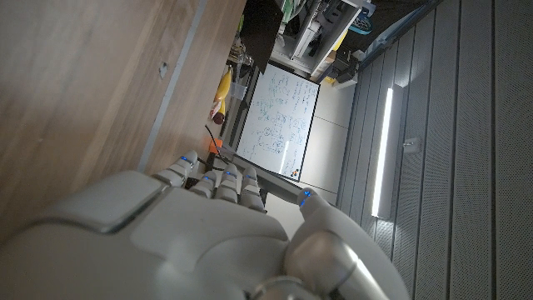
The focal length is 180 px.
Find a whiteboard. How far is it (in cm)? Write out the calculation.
Location: (272, 142)
Edges: (248, 112), (309, 130)
Apparent size = √((309 - 248)² + (130 - 112)²) = 64 px
True size ≈ 72.6 cm
Distance = focal length × true size / apparent size = 180 × 72.6 / 64 = 204.2 cm
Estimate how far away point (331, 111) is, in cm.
243.1
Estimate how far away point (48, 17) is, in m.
0.085
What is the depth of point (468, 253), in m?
1.048
